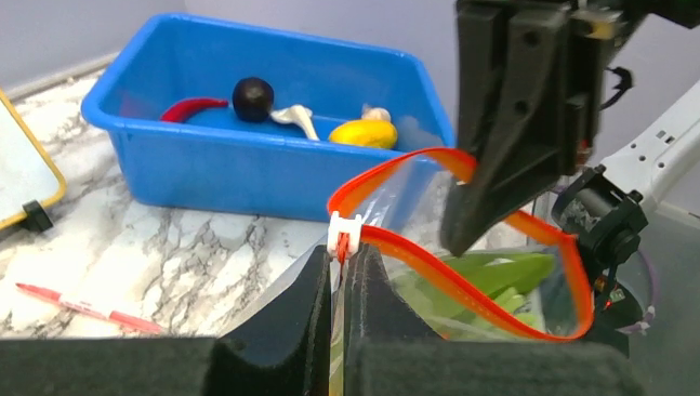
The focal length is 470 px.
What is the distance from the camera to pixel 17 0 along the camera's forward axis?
642 millimetres

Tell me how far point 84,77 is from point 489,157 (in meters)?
0.728

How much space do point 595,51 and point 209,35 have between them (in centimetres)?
58.9

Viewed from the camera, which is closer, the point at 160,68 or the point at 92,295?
the point at 92,295

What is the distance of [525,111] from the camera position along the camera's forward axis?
224mm

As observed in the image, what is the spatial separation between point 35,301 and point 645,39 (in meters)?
0.812

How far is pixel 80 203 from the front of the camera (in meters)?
0.524

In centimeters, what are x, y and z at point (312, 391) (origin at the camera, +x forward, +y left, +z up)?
(6.2, 0.5, -2.5)

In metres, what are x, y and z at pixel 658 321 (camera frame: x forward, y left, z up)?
(0.541, -0.368, -0.148)

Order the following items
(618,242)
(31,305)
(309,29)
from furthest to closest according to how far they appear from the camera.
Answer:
(309,29) → (618,242) → (31,305)

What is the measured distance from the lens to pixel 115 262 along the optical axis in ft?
1.547

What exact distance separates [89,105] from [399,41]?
521 mm

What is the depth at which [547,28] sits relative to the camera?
19.9 centimetres

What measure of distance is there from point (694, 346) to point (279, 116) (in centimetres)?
61.1

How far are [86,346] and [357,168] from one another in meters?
0.468

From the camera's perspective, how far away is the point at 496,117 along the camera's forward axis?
236mm

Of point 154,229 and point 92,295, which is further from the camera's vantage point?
point 154,229

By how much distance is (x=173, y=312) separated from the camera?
1.443ft

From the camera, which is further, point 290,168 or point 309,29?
point 309,29

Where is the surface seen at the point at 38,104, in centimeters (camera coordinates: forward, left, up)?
(65.4, 42.8, 12.9)

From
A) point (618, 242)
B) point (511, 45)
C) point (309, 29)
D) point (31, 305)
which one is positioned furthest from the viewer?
point (309, 29)

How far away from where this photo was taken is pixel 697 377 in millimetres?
487

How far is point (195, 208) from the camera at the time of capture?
0.546 metres
